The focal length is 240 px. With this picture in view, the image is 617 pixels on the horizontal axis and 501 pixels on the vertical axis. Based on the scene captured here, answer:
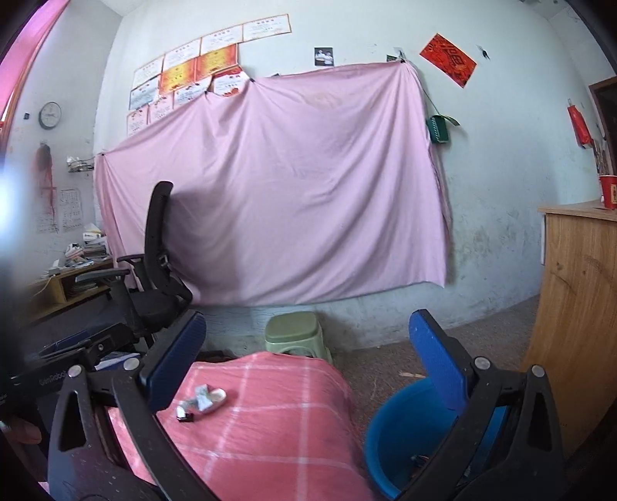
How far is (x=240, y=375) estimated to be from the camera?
0.352 m

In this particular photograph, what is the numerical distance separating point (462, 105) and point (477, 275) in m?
0.946

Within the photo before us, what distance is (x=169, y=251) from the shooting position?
3.585ft

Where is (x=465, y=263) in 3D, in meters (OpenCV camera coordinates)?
(0.848, 0.096, 1.038)

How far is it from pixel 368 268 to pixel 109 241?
1417mm

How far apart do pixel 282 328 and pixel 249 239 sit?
425 millimetres

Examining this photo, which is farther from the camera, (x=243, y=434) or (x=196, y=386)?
(x=196, y=386)

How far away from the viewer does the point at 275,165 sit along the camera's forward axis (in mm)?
1022

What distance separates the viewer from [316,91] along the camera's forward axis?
94.8 centimetres

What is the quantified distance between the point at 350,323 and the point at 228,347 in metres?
0.695

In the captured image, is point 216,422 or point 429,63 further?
point 429,63

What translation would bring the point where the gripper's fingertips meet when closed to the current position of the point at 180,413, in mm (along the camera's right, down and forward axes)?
(-179, 205, 112)

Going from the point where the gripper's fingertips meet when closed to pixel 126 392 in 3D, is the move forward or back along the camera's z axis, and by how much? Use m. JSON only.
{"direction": "back", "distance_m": 0.084}

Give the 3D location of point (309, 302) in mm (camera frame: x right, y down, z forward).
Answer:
(26, 271, 1101)

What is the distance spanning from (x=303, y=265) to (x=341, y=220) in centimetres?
26.0

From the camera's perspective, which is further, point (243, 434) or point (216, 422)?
point (216, 422)

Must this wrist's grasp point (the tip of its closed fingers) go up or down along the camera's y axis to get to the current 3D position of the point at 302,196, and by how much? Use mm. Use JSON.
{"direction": "up", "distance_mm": 253}

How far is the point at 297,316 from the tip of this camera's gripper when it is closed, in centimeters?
95.9

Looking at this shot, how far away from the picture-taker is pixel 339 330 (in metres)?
1.142

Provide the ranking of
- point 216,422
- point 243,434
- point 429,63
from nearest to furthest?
point 243,434 < point 216,422 < point 429,63

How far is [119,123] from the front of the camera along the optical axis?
106.1 centimetres

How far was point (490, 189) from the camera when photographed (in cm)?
96.5

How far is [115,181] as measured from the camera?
3.417 ft

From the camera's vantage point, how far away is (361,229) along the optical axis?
1012 mm

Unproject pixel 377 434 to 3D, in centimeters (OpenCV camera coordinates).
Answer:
(10.3, 26.8, 24.3)

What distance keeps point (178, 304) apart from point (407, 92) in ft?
4.760

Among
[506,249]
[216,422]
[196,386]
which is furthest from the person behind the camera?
[506,249]
